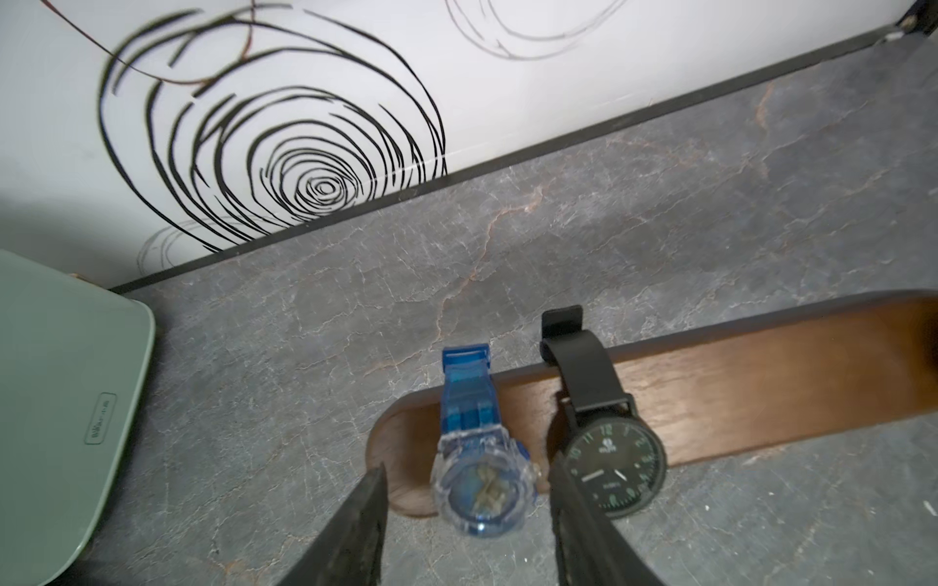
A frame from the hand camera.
**How far are the tips of the gripper jaws from the black watch at 614,472 (cm)? Digits only.**
6.3

**How far left or right should I steer the arm to line up with the blue watch at 481,487 (cm)? Digits only. Count right as positive.**
+0.5

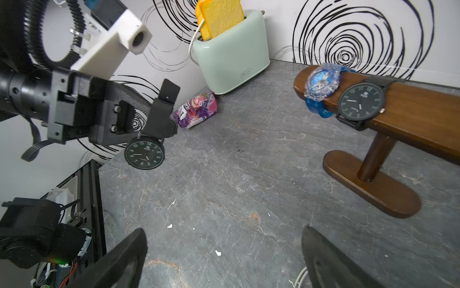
**How far are the tips of the gripper jaws from the black round-faced watch (cm)? Digits only.**
12.8

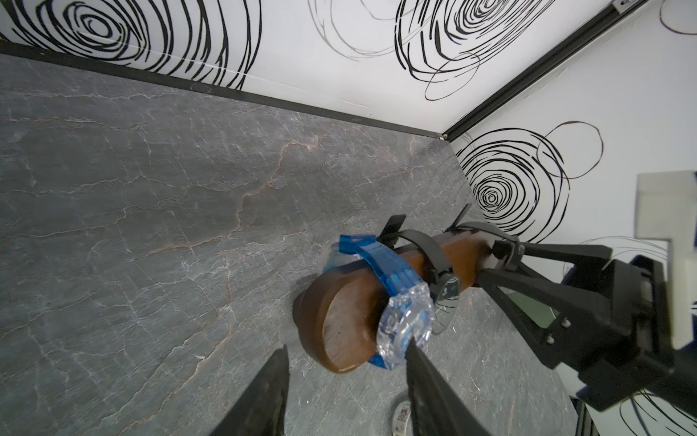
**How far are the tips of the gripper jaws from the blue watch at 405,328 (cm)? Digits only.**
3.8

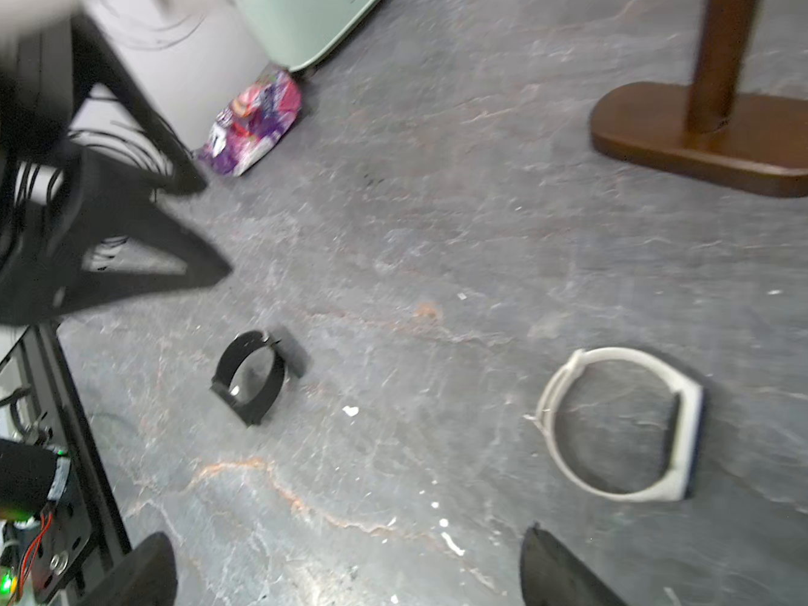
**How far are the tips of the gripper jaws from the white watch at 619,422 (cm)? Digits only.**
16.9

